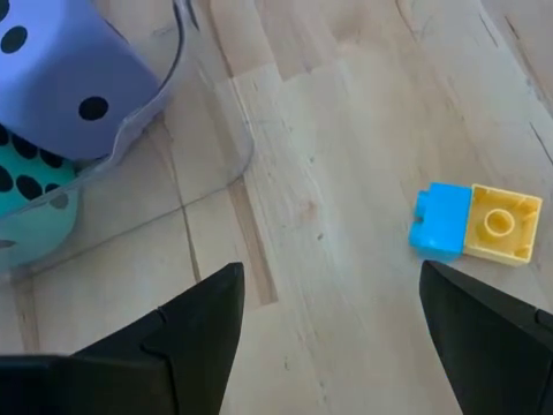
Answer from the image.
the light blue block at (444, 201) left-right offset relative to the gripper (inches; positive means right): +2.3
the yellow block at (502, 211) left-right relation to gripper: right
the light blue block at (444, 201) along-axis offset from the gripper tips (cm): 7.1
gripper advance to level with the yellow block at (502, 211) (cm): 7.0
